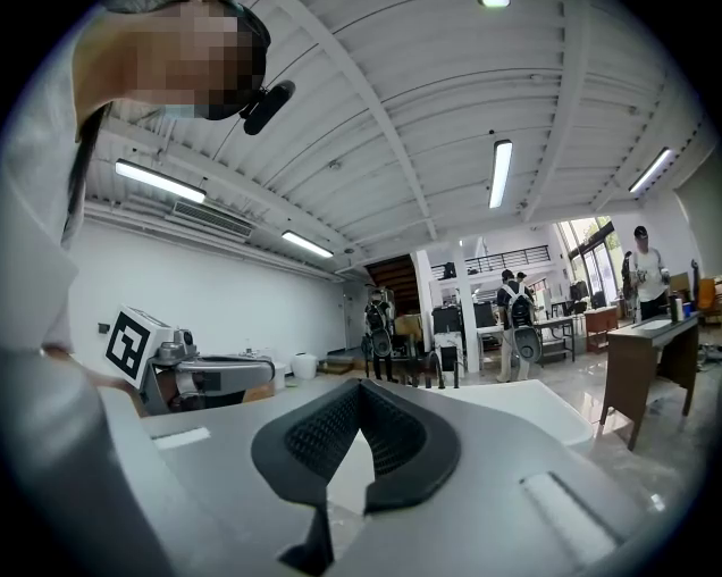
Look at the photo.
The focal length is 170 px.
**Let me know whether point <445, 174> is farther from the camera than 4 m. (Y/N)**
N

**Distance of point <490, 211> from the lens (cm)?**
252.6

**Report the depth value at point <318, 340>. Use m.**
4.286

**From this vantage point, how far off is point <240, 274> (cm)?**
285.5

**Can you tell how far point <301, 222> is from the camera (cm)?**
244.6

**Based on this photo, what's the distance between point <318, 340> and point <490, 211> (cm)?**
474.9

